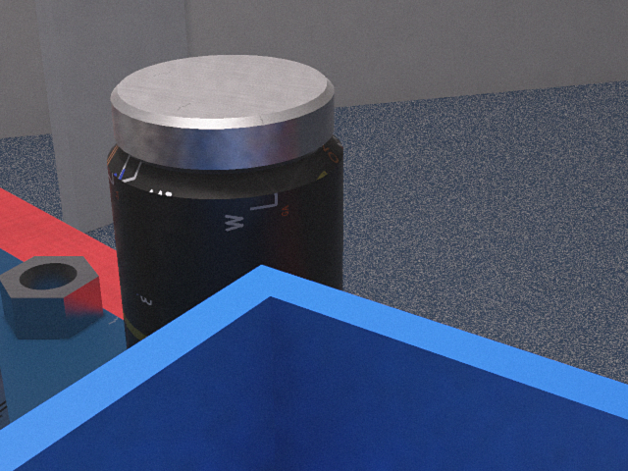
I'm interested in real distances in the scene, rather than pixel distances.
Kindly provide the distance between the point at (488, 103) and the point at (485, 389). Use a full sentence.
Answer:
The point at (485, 389) lies at a distance from the point at (488, 103) of about 133.3 in.
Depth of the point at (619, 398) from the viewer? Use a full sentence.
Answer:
The camera sees the point at (619, 398) at a depth of 7.8 in.
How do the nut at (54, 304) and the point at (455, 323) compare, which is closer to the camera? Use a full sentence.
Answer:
Out of the nut at (54, 304) and the point at (455, 323), closest to the camera is the nut at (54, 304).
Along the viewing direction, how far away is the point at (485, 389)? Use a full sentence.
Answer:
Judging by eye, the point at (485, 389) is 8.2 in from the camera.
